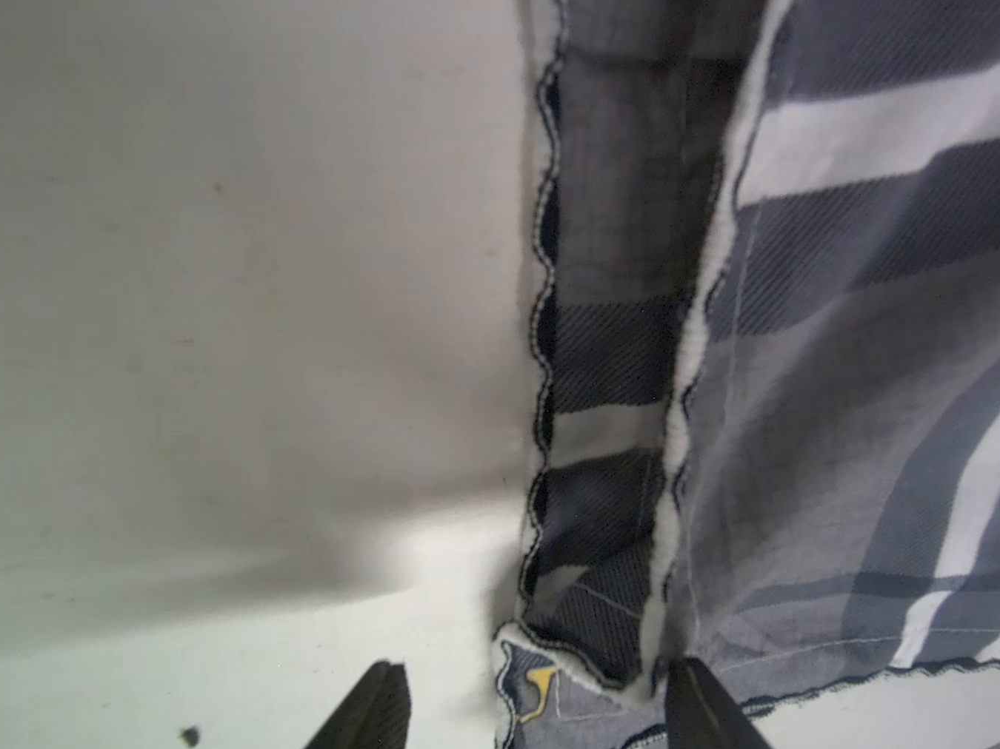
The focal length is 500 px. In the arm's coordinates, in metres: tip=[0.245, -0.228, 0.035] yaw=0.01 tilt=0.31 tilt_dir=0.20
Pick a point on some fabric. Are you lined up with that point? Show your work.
Fabric: at (898, 223)
Where the gripper would land: (513, 590)
Gap right in the picture ≈ 0.070 m
Gap up in the picture ≈ 0.076 m
Picture right, in the arm's axes = (cos(yaw), sin(yaw)) = (cos(0.01), sin(0.01)) = (1.000, 0.010)
Picture up, in the arm's axes = (-sin(yaw), cos(yaw)) = (-0.010, 1.000)
Move = gap right · picture right + gap up · picture up = 0.070 · (1.000, 0.010) + 0.076 · (-0.010, 1.000) = (0.069, 0.077) m
New position = tip + move = (0.245, -0.228) + (0.069, 0.077) = (0.314, -0.151) m
Length of the move = √(0.069² + 0.077²) = 0.103 m
Lined up (within 0.02 m)? 0.103 ≥ 0.02, so no
